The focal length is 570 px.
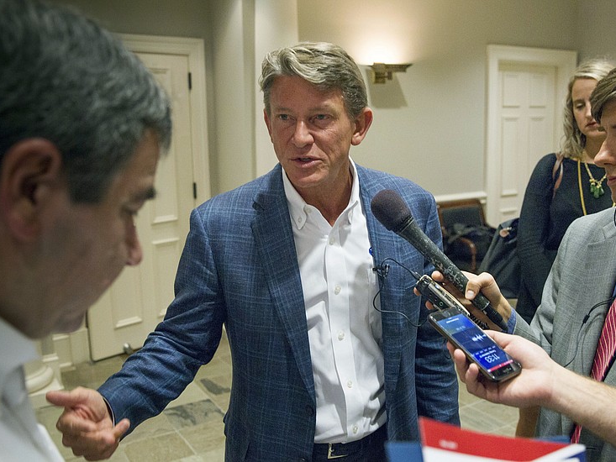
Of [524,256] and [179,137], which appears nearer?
[524,256]

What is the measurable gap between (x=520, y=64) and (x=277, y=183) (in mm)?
5526

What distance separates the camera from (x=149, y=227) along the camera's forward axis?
4232 mm

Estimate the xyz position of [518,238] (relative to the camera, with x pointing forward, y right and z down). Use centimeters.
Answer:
(252, 93, 4)

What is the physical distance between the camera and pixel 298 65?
53.3 inches

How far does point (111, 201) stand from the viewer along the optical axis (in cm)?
58

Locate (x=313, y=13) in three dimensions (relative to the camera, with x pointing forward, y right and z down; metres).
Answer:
(4.69, 0.04, -1.78)

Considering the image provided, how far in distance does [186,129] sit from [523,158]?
12.6 feet

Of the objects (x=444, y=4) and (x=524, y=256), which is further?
(x=444, y=4)

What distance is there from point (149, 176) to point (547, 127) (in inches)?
263

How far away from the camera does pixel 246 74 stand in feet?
13.0

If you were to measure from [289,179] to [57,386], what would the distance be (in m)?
2.73

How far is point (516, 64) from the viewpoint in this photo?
6104 millimetres

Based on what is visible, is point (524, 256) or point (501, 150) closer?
point (524, 256)

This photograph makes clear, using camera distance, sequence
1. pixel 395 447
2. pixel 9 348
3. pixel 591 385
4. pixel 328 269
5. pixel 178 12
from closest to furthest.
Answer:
pixel 9 348
pixel 395 447
pixel 591 385
pixel 328 269
pixel 178 12

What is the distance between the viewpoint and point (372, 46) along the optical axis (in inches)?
197

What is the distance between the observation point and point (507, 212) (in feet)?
20.2

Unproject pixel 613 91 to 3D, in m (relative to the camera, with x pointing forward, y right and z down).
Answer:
(1.27, 0.69, -0.31)

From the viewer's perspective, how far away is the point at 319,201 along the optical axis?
1.46m

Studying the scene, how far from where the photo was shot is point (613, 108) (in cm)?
129

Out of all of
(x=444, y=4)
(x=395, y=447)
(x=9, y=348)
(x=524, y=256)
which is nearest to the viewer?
(x=9, y=348)

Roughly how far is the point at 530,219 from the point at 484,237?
8.58 ft

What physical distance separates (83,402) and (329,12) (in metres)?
4.34
